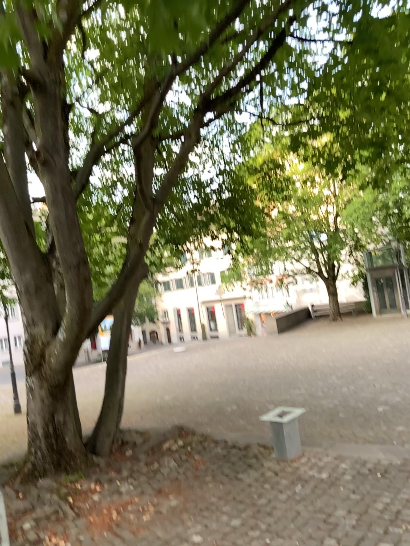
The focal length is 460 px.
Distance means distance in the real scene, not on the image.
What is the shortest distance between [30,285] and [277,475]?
2791 mm

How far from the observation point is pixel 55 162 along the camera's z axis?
3547mm

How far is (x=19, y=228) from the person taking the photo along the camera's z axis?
425 cm

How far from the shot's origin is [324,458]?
407cm

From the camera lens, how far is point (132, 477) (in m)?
4.20

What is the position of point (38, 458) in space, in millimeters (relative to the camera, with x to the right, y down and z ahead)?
(-1634, 1829, 4445)

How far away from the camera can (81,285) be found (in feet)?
12.7

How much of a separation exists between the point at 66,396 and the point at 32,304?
984 millimetres

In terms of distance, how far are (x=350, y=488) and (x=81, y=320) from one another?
2564 mm

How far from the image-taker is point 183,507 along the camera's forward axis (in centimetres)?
356

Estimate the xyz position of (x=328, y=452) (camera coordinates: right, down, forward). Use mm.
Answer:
(1136, 1670, 4203)

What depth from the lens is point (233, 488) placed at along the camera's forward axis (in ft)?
12.2

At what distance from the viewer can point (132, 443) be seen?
492 cm

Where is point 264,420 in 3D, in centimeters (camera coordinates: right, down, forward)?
(56, 141, 432)

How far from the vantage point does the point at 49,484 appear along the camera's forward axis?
418cm
